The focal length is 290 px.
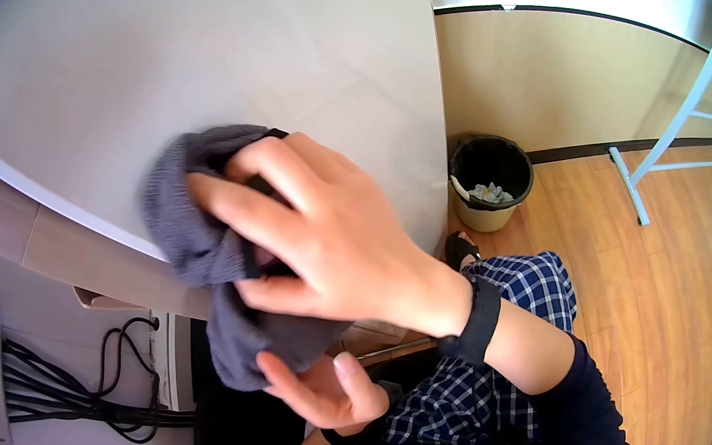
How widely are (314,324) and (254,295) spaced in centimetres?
4.3

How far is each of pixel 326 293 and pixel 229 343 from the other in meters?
0.058

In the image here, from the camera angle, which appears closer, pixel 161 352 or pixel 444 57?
pixel 161 352

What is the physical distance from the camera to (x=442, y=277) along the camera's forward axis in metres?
0.169

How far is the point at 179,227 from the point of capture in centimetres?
10.1

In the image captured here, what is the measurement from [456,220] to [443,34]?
0.717 meters

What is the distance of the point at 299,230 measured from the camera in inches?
4.89

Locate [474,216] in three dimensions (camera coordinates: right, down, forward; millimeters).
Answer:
(451, -28, 1047)

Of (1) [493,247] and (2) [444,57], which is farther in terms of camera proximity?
(1) [493,247]

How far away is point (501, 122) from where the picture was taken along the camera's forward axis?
0.867 m

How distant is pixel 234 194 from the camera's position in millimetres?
117

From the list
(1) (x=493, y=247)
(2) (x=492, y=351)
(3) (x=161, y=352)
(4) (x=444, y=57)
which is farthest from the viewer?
(1) (x=493, y=247)

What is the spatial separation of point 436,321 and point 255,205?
124 mm

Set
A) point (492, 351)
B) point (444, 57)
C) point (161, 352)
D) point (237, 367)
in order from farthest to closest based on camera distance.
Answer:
point (444, 57) > point (161, 352) > point (492, 351) > point (237, 367)

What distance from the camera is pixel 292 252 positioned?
12.3 cm

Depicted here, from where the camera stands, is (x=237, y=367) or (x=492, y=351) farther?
(x=492, y=351)

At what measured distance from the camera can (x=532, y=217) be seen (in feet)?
3.365

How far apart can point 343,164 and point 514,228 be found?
1.096 m

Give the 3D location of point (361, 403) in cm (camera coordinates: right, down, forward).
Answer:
(0.3, 11.8, 16.4)

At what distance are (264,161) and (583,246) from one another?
124.4 centimetres

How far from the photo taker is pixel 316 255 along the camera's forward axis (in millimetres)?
126

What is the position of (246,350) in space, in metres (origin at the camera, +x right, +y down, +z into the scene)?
(-0.056, 0.063, 0.130)

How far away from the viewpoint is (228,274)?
0.116 metres
